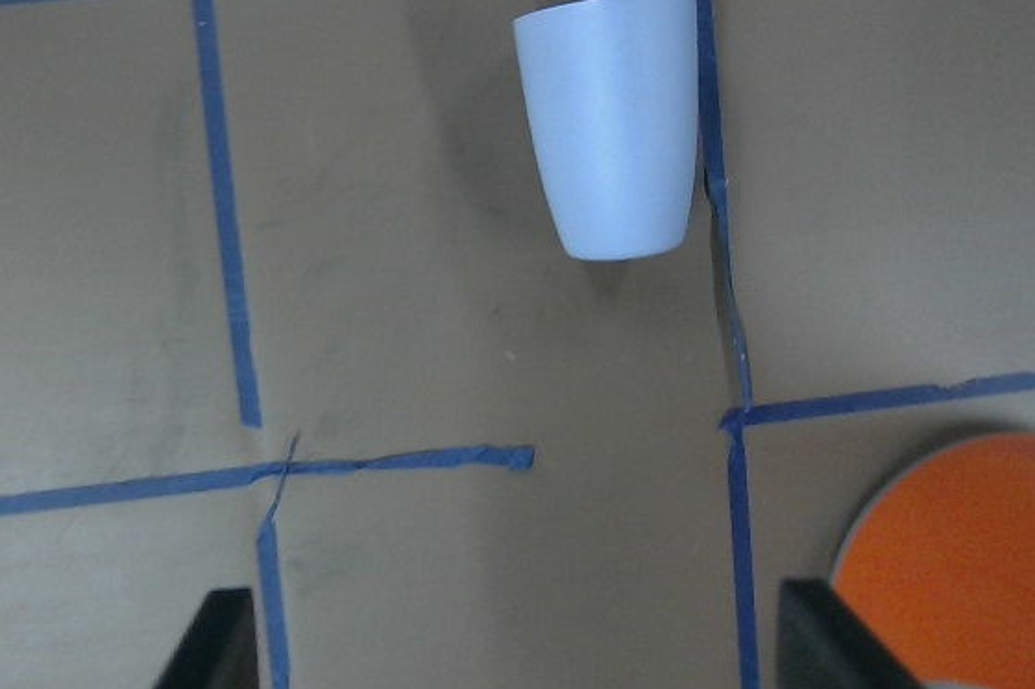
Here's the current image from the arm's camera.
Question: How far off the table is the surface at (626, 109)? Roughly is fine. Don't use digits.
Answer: seven centimetres

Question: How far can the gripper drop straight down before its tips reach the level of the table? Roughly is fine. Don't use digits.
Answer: twenty-six centimetres

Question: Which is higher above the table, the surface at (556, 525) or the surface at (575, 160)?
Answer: the surface at (575, 160)

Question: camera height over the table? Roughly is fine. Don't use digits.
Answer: forty-two centimetres

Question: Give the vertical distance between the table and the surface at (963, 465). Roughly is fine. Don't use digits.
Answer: two centimetres

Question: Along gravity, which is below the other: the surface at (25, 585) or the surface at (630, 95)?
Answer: the surface at (25, 585)

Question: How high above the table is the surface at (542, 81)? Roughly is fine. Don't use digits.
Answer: five centimetres

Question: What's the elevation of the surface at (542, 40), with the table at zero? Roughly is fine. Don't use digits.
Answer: six centimetres

